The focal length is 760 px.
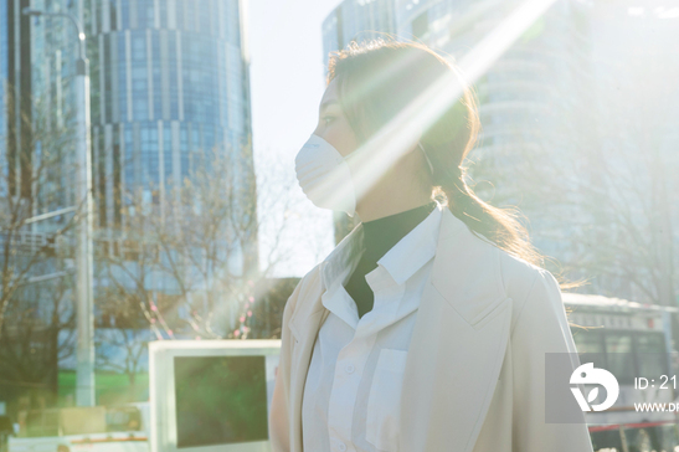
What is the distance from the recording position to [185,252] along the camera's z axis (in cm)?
2442

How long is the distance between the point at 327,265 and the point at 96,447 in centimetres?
1075

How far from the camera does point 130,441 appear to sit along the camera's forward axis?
1208cm

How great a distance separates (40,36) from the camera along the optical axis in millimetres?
76839

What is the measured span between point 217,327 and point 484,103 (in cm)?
5625

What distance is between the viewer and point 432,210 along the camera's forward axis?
2.05 m

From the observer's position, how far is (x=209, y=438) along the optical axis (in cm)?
1045

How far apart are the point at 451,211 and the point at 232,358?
9.28 metres

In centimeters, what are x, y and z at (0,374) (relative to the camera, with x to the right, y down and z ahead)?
(-1695, 741, 3830)

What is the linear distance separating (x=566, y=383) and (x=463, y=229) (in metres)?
0.44

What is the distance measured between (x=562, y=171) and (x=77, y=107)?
11.7 m

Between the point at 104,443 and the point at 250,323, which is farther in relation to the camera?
the point at 250,323

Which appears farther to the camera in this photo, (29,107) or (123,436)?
(29,107)

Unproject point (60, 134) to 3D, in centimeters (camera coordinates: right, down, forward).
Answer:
(-544, -178, 1477)

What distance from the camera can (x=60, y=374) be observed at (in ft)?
154

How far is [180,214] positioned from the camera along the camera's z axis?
23765 mm

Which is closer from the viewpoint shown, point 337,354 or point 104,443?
point 337,354

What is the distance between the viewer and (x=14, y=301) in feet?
87.9

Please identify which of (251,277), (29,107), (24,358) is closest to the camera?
(29,107)

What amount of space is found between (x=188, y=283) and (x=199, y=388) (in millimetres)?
15040

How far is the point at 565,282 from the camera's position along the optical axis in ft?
7.44

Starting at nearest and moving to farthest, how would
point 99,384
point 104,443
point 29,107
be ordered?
point 104,443 < point 29,107 < point 99,384

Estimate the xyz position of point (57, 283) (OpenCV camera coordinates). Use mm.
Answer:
(-12197, 2493, 33011)
